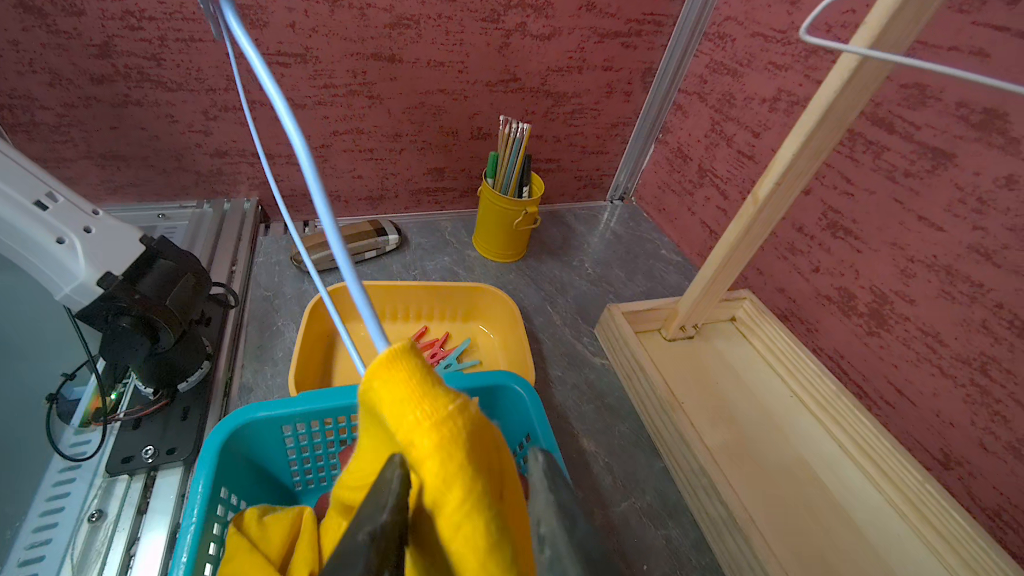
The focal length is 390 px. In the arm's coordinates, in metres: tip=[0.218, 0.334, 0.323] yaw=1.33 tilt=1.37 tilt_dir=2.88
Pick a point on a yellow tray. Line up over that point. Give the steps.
Yellow tray: pixel (469, 310)
Spot straight below the gripper: (466, 477)
Error right in the image ≈ 0.034 m
Error up in the image ≈ 0.313 m
Image right, in the arm's axes = (cos(yaw), sin(yaw)) = (cos(1.33), sin(1.33)) = (0.238, 0.971)
Image up, in the arm's axes = (-sin(yaw), cos(yaw)) = (-0.971, 0.238)
Move = error right × image right + error up × image up = 0.034 × (0.238, 0.971) + 0.313 × (-0.971, 0.238) = (-0.296, 0.108) m
Goal = tip + move = (0.218, 0.334) + (-0.296, 0.108) = (-0.078, 0.442) m
Length of the move = √((-0.296)² + 0.108²) = 0.315 m
Lined up before the move (within 0.02 m)? 0.315 ≥ 0.02, so no
